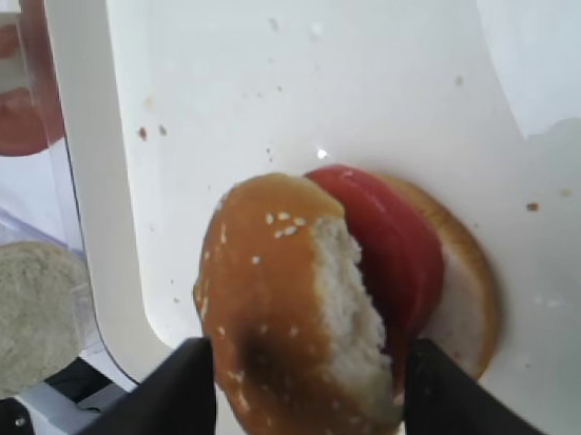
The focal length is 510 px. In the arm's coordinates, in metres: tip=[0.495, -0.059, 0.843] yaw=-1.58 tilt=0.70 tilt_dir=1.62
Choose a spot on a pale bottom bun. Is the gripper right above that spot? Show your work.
Pale bottom bun: at (463, 325)
Spot straight below the gripper: (310, 379)
Gap right in the image ≈ 0.014 m
Gap up in the image ≈ -0.007 m, after correcting for the viewing angle (in raw pixels, the point is above the landing spot)
Image right, in the arm's axes = (cos(yaw), sin(yaw)) = (cos(-1.58), sin(-1.58)) = (-0.009, -1.000)
Image up, in the arm's axes = (-sin(yaw), cos(yaw)) = (1.000, -0.009)
Move = gap right × image right + gap up × image up = 0.014 × (-0.009, -1.000) + (-0.007) × (1.000, -0.009) = (-0.007, -0.014) m
Goal = tip + move = (0.495, -0.059) + (-0.007, -0.014) = (0.488, -0.073) m
Distance to move = √((-0.007)² + (-0.014)²) = 0.016 m
Lined up (within 0.02 m)? 0.016 < 0.02, so yes
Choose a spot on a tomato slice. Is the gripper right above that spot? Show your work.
Tomato slice: at (403, 258)
Spot straight below the gripper: (310, 379)
Gap right in the image ≈ -0.001 m
Gap up in the image ≈ 0.015 m
Image right, in the arm's axes = (cos(yaw), sin(yaw)) = (cos(-1.58), sin(-1.58)) = (-0.009, -1.000)
Image up, in the arm's axes = (-sin(yaw), cos(yaw)) = (1.000, -0.009)
Move = gap right × image right + gap up × image up = -0.001 × (-0.009, -1.000) + 0.015 × (1.000, -0.009) = (0.015, 0.001) m
Goal = tip + move = (0.495, -0.059) + (0.015, 0.001) = (0.510, -0.058) m
Distance to move = √(0.015² + 0.001²) = 0.015 m
Lined up (within 0.02 m)? 0.015 < 0.02, so yes
